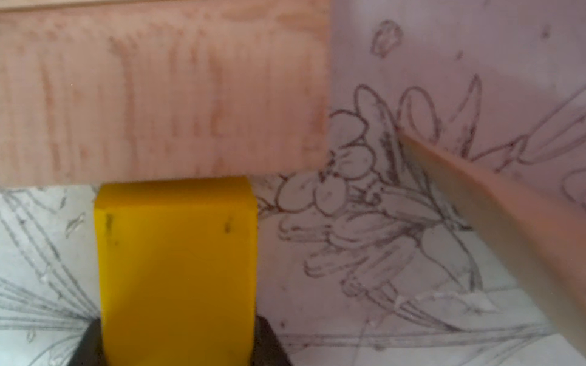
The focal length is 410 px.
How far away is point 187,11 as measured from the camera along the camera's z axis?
6.1cm

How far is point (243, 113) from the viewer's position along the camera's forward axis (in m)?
0.069

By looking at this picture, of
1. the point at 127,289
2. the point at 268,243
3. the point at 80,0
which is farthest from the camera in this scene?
the point at 268,243

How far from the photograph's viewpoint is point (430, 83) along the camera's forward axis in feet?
0.300

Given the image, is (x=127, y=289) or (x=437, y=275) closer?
(x=127, y=289)

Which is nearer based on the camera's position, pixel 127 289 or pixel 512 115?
pixel 127 289

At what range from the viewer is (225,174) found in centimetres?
7.3

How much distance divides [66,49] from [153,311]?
0.049 meters

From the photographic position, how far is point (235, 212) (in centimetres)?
7.6

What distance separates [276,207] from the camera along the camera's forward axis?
3.71 inches

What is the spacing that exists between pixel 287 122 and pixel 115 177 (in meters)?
0.031

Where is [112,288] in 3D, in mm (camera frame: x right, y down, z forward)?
(-34, 19, 75)

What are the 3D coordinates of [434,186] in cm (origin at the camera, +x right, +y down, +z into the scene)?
(2.8, 0.0, 10.1)

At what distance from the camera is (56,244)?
0.280 feet

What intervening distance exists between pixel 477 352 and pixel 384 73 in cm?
7.0

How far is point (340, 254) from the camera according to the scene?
102 millimetres

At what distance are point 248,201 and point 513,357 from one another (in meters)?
0.081

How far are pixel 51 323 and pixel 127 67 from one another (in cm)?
6.6

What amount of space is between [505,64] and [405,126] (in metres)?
0.022

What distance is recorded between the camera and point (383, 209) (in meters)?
0.100

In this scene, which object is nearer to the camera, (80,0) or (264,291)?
(80,0)

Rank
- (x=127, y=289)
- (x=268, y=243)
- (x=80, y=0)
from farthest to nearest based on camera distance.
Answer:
(x=268, y=243) → (x=127, y=289) → (x=80, y=0)

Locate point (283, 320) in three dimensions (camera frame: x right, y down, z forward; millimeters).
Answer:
(-3, 30, 106)
